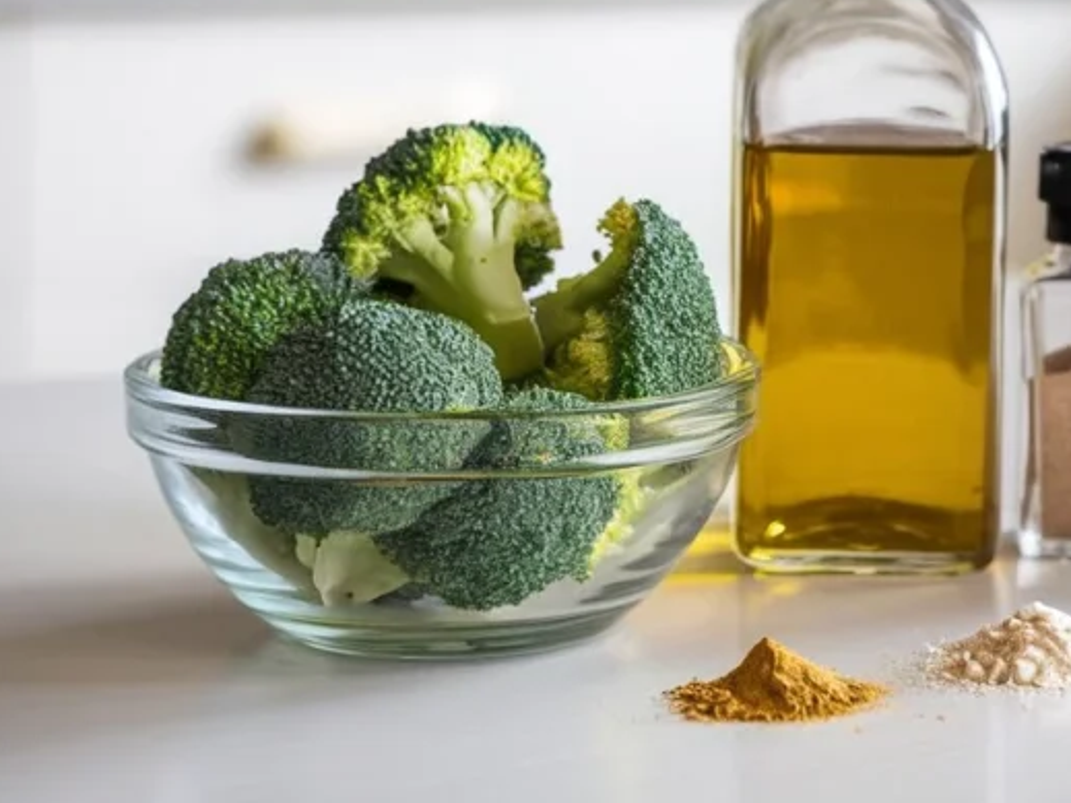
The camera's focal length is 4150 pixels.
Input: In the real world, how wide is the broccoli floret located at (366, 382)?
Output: 6.2 cm
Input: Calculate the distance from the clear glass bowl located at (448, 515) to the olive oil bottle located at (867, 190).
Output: 16.6 cm
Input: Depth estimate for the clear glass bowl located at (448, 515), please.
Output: 92.0 cm
